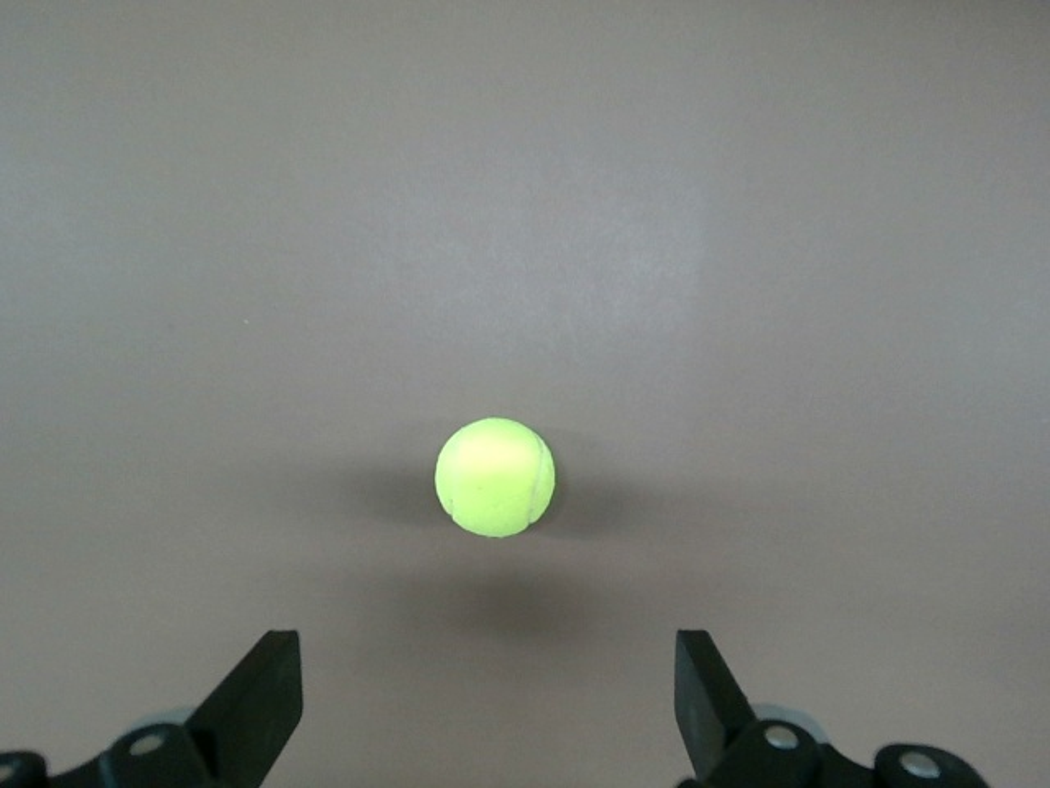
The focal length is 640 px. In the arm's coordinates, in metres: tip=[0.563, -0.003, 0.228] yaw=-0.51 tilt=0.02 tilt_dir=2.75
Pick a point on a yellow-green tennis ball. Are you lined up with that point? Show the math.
Yellow-green tennis ball: at (494, 476)
Spot straight below the gripper: (517, 488)
Gap right in the image ≈ -0.011 m
Gap up in the image ≈ 0.006 m
Image right, in the arm's axes = (cos(yaw), sin(yaw)) = (cos(-0.51), sin(-0.51)) = (0.873, -0.488)
Image up, in the arm's axes = (-sin(yaw), cos(yaw)) = (0.488, 0.873)
Move = gap right × image right + gap up × image up = -0.011 × (0.873, -0.488) + 0.006 × (0.488, 0.873) = (-0.007, 0.011) m
Target = tip + move = (0.563, -0.003) + (-0.007, 0.011) = (0.556, 0.008) m
Length of the move = √((-0.007)² + 0.011²) = 0.013 m
Lined up (within 0.02 m)? 0.013 < 0.02, so yes
